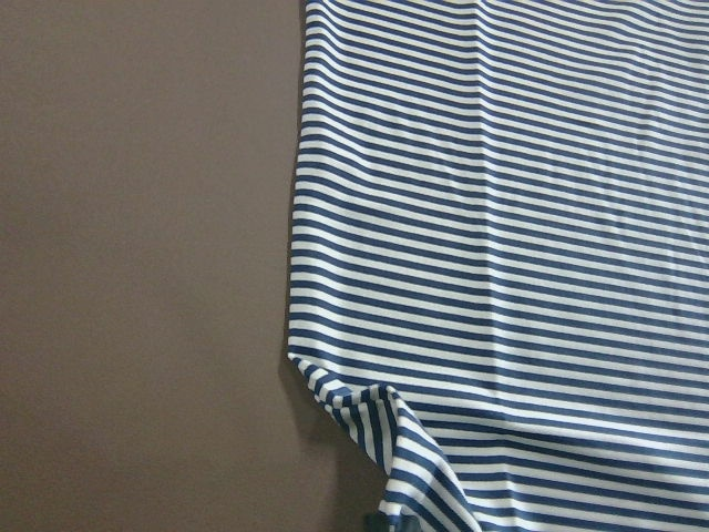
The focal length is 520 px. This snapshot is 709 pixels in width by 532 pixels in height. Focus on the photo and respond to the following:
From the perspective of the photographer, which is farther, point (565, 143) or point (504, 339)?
point (565, 143)

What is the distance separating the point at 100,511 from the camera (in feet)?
0.54

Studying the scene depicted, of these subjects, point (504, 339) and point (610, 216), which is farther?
point (610, 216)

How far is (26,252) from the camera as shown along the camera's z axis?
0.18 meters

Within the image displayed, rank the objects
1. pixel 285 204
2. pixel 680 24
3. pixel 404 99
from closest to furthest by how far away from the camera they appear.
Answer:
1. pixel 285 204
2. pixel 404 99
3. pixel 680 24

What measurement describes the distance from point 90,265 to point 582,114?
0.752 feet

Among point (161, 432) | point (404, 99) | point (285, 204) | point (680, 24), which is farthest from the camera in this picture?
point (680, 24)

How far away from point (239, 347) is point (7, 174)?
106 millimetres

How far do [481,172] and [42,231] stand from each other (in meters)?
0.18

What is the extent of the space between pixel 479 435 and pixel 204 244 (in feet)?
0.42

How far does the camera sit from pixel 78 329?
178mm

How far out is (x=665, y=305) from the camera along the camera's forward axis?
0.23 meters

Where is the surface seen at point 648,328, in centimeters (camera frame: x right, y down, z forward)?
(12.9, 2.6, 22.6)

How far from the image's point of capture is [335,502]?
180mm

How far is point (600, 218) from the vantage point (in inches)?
9.34

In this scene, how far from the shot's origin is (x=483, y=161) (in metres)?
0.23

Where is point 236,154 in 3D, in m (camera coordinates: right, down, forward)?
(-0.048, -0.046, 0.208)

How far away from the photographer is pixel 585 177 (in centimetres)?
24.2

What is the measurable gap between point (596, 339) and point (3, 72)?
0.858 feet

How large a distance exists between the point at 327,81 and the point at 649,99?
0.17 meters

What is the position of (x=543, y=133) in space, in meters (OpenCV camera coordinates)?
(0.089, -0.064, 0.244)

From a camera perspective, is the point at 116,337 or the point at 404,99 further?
the point at 404,99

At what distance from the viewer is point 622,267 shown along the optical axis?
0.761 ft
